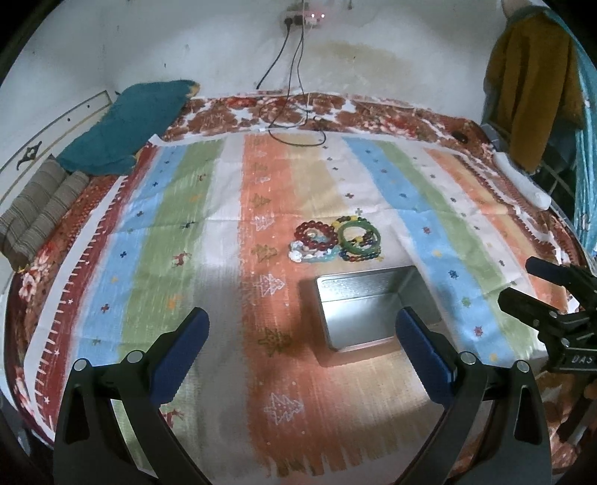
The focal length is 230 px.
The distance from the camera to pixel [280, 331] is 266 mm.
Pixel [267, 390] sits 215 mm from the camera.
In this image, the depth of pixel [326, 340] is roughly 210 mm.
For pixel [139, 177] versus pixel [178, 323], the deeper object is pixel [139, 177].
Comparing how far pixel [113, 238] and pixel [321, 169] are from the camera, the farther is pixel [321, 169].
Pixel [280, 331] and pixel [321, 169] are 405 mm apart.
